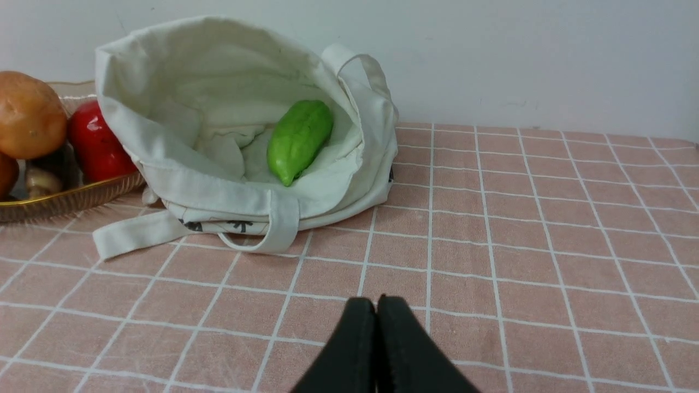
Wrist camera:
Q: How far from the camera would you say the surface at (70, 108) is? (Unit: centimetres)
A: 47.1 centimeters
Q: The surface at (583, 367) vs the surface at (387, 269): is the first one nearer the camera? Reply YES or NO.
A: YES
Q: Depth-wise, the surface at (362, 323) or the surface at (176, 246): which comes first?
A: the surface at (362, 323)
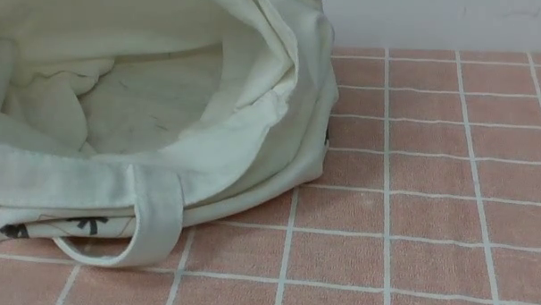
Q: How far from the camera would you say the surface at (200, 200) is? (Unit: centimetres)
A: 38.5 centimeters
Q: The surface at (41, 97) vs the surface at (474, 227): is the first one nearer the camera? Reply YES or NO.
A: NO
